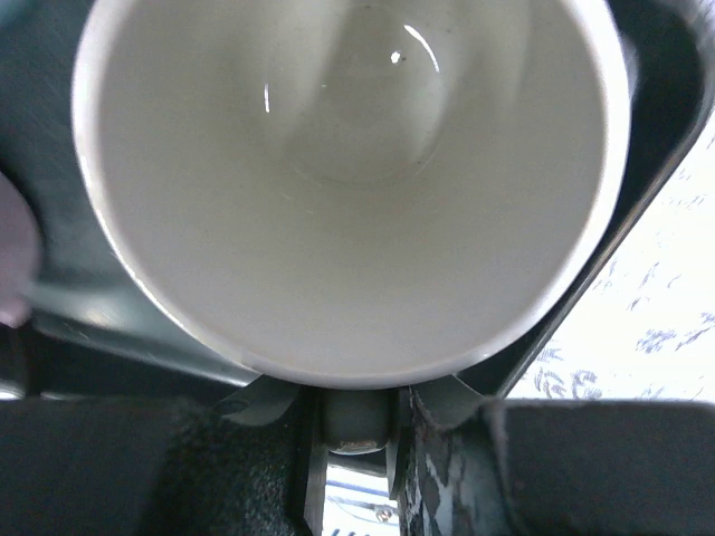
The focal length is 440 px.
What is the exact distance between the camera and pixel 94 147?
70 mm

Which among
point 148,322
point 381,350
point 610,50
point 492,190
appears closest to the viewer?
point 610,50

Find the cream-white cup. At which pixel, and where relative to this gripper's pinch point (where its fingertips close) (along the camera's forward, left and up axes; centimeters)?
[346,168], offset (0.4, 0.4, 5.5)

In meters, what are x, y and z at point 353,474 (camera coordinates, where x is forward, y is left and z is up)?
(0.267, 0.005, -0.123)

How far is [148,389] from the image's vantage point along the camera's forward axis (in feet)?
0.682

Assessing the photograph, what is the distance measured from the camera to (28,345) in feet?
0.582

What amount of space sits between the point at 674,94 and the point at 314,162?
0.136 m

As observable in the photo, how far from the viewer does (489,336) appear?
3.39 inches

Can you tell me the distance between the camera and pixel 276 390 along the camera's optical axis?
0.279 ft

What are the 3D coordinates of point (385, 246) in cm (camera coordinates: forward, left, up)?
(13.5, -0.8, 0.8)

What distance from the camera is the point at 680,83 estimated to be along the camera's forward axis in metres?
0.157

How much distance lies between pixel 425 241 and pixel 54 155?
14.8 centimetres

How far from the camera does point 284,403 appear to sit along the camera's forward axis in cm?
7.7

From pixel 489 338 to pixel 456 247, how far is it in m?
0.037

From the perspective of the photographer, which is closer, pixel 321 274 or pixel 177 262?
pixel 177 262

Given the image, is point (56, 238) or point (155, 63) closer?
point (155, 63)

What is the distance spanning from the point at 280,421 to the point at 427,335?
0.042 meters

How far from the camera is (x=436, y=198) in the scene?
0.138m
